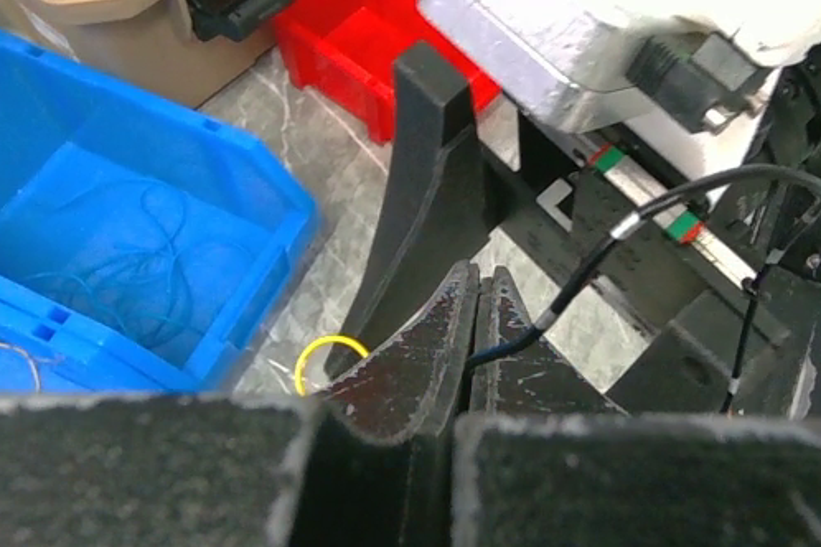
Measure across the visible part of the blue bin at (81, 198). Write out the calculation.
Physical span ≈ 15.6 cm
Edges: (18, 311), (124, 84)
Span in the image = sqrt((124 - 18)^2 + (311 - 84)^2) = 251 px
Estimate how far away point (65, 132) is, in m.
0.545
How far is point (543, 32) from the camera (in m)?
0.117
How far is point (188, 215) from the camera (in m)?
0.538
